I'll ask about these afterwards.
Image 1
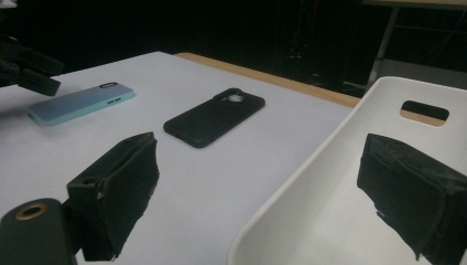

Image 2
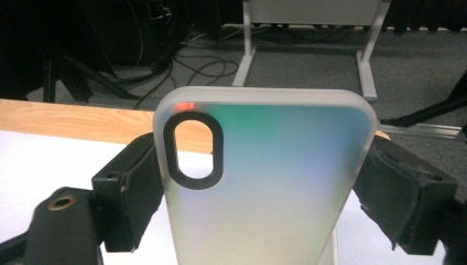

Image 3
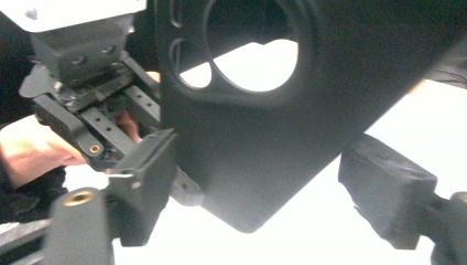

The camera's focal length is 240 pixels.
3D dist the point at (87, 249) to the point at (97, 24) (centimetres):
11.8
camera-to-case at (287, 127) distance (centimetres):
8.1
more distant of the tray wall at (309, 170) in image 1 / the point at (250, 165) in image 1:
point at (250, 165) in image 1
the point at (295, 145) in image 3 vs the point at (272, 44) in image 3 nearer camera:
point at (295, 145) in image 3
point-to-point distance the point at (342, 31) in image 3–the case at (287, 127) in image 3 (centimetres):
3.3
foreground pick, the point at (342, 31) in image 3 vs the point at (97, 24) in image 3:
point at (342, 31) in image 3
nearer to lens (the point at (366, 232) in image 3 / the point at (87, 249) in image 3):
point at (87, 249) in image 3
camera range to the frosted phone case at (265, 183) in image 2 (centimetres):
8.3
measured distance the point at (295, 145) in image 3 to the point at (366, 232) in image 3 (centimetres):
20.2
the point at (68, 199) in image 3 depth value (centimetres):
8.0
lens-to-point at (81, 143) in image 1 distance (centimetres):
31.1
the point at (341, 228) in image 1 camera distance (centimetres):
20.8
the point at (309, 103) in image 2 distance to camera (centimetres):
6.9
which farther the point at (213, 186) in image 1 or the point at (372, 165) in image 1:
point at (213, 186) in image 1
